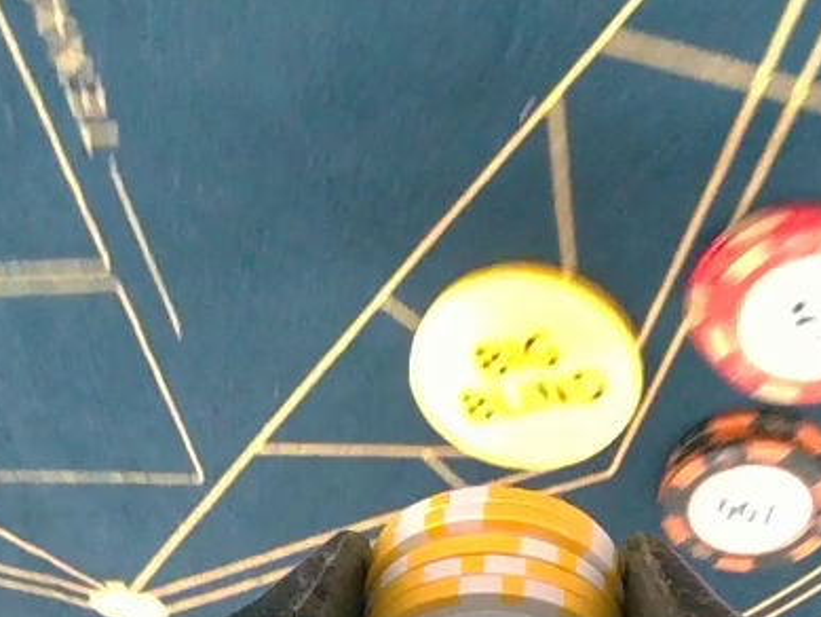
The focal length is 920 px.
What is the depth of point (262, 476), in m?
0.237
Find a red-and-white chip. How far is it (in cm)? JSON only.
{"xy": [807, 301], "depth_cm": 17.3}
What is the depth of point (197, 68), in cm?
16.7
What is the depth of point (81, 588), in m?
0.278
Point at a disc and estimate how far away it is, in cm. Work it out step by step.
Pixel: (526, 358)
Opposite edges: (410, 367), (640, 367)
Span in the image = 640 − 410 = 230 px
Actual span ≈ 5.0 cm
Depth = focal length × actual span / span in the image = 920 × 5.0 / 230 = 20.0 cm
